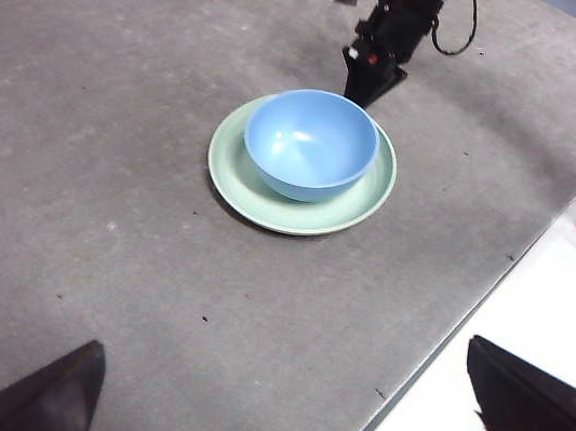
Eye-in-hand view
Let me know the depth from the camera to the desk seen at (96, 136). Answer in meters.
0.551 m

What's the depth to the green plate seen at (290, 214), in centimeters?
50.2 cm

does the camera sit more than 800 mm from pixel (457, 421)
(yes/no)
no

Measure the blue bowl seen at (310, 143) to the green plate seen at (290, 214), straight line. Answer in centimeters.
10.2 cm

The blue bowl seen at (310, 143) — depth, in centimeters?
55.9 cm

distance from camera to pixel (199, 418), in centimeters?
36.3 cm

